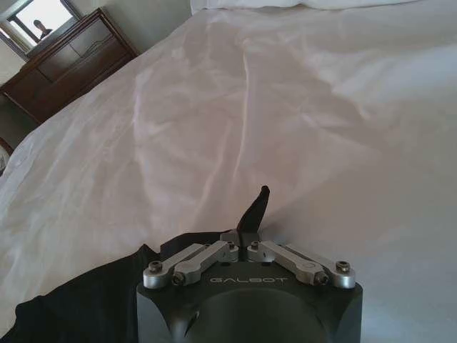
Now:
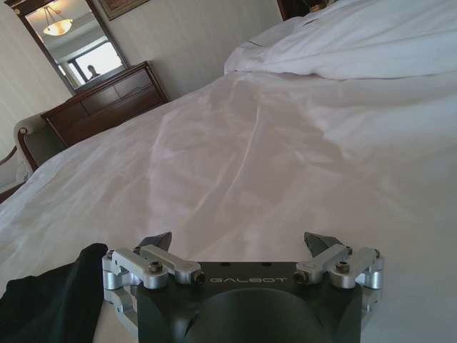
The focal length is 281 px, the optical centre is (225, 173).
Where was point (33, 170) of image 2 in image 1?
[7, 152]
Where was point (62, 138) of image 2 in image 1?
[29, 113]
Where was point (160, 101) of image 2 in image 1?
[126, 53]
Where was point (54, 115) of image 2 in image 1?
[12, 88]
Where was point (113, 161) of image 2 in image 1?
[92, 142]
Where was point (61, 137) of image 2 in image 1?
[27, 111]
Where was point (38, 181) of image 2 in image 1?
[16, 172]
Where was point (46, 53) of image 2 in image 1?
out of view
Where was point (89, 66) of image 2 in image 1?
[36, 22]
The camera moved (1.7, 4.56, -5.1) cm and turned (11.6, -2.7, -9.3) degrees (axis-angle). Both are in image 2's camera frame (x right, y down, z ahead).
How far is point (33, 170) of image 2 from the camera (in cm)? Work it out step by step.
In image 1: (7, 152)
Lens distortion: small
With the camera's turn undone = (7, 152) rotated by (-11.6, 2.7, 9.3) degrees = (30, 176)
Parallax in y = 176 − 170 = 6 px, too small to triangulate
Depth by eye ≈ 264.6 cm
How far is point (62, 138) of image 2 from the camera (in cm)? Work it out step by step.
In image 1: (29, 113)
Lens distortion: small
With the camera's turn undone = (29, 113) rotated by (-11.6, 2.7, 9.3) degrees = (61, 144)
Parallax in y = 144 − 138 = 6 px, too small to triangulate
Depth by eye ≈ 285.5 cm
